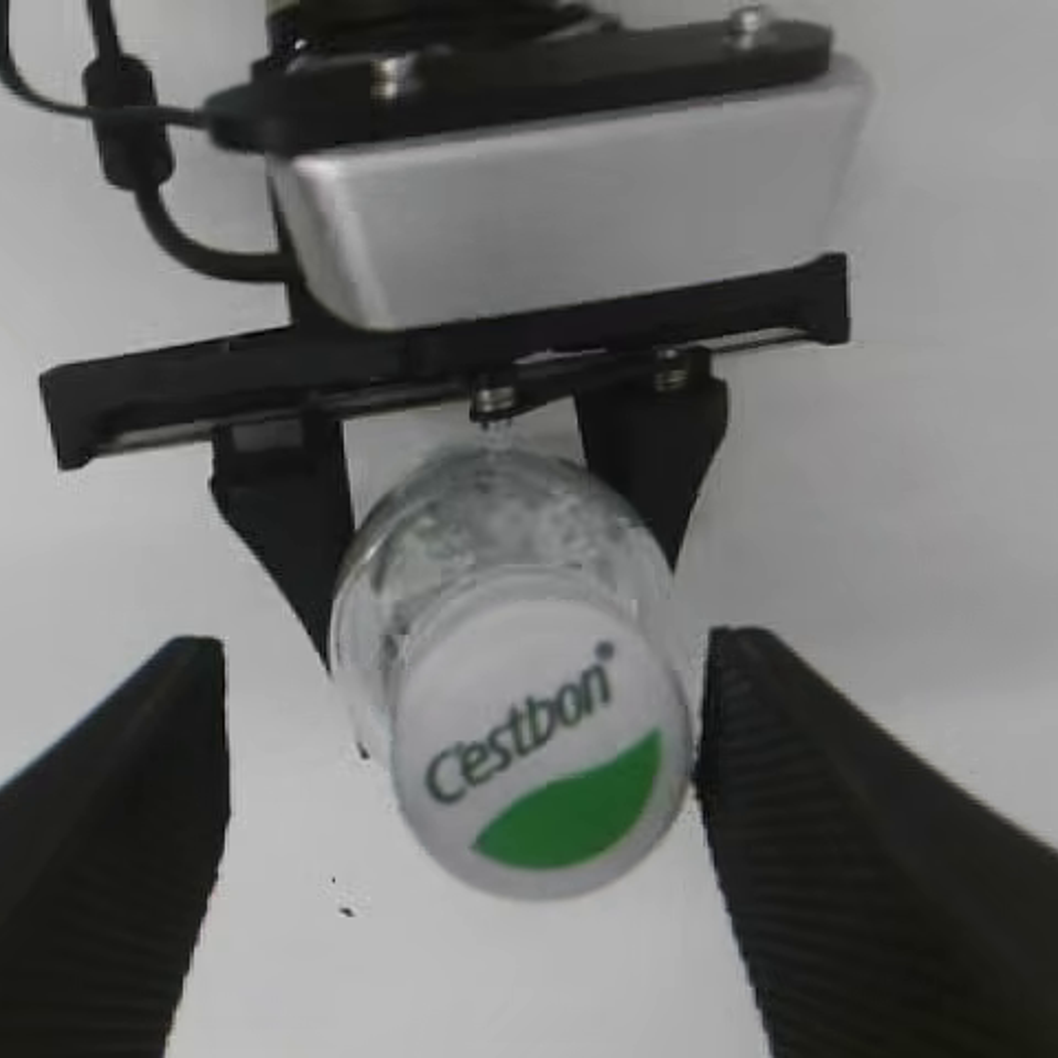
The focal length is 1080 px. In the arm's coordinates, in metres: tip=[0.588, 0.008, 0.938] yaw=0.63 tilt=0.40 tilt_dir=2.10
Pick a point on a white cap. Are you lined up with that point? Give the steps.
White cap: pixel (543, 761)
Going straight down, the gripper lands at: (471, 716)
Offset right in the picture ≈ 0.006 m
Offset up in the picture ≈ -0.002 m
Picture right, in the arm's axes = (cos(yaw), sin(yaw)) = (cos(0.63), sin(0.63)) = (0.808, 0.589)
Picture up, in the arm's axes = (-sin(yaw), cos(yaw)) = (-0.589, 0.808)
Move = offset right × picture right + offset up × picture up = 0.006 × (0.808, 0.589) + (-0.002) × (-0.589, 0.808) = (0.006, 0.002) m
Target = tip + move = (0.588, 0.008) + (0.006, 0.002) = (0.594, 0.010) m
Distance to move = √(0.006² + 0.002²) = 0.006 m
Lined up (within 0.02 m)? 0.006 < 0.02, so yes
